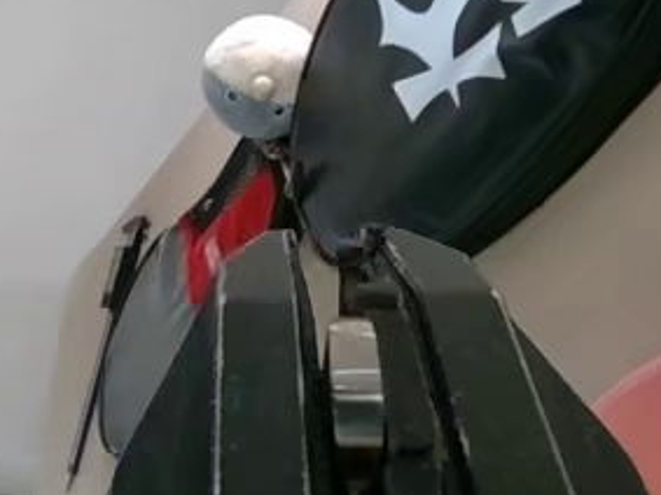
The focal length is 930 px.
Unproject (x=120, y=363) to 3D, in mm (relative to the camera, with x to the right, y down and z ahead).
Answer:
(-157, 86, 680)

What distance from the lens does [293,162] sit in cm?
50.4

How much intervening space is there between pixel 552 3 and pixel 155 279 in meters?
0.403

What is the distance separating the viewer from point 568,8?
332 mm

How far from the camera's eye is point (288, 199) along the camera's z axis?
1.698 ft

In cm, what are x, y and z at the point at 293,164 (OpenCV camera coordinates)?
(-2.1, -4.5, 50.1)

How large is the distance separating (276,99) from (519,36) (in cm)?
18.7

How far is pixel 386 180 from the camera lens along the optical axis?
1.349 ft

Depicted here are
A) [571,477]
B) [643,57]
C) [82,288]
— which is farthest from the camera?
[82,288]

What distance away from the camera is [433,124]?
390 millimetres

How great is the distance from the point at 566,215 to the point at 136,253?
480 millimetres

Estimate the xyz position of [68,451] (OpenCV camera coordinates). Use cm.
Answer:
(-22.3, 17.4, 77.6)

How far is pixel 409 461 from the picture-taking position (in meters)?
0.067

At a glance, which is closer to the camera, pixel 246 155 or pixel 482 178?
pixel 482 178

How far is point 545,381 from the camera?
73mm

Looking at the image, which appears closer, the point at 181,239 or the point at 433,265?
the point at 433,265

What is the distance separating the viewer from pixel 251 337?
0.075 m

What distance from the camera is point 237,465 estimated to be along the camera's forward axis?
0.206 ft

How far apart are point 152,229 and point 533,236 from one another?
1.447 feet

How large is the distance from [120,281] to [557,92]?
511mm

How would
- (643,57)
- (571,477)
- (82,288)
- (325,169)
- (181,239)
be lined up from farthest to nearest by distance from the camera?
1. (82,288)
2. (181,239)
3. (325,169)
4. (643,57)
5. (571,477)

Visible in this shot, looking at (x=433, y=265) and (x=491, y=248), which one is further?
(x=491, y=248)

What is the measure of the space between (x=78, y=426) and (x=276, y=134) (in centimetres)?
37.3
